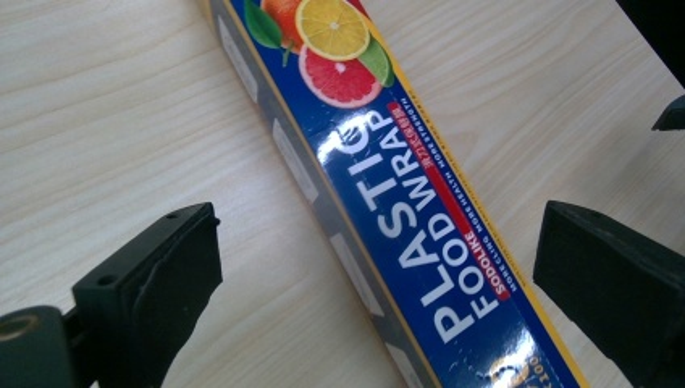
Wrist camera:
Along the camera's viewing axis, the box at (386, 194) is 12.8 centimetres out.
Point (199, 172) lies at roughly 16.3 centimetres from the camera.
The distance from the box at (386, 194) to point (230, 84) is 10.4 centimetres.
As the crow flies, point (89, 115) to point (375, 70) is 12.9 centimetres.
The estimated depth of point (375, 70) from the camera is 13.9 centimetres.
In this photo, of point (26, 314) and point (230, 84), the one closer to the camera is point (26, 314).
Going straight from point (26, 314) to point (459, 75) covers 22.2 centimetres.
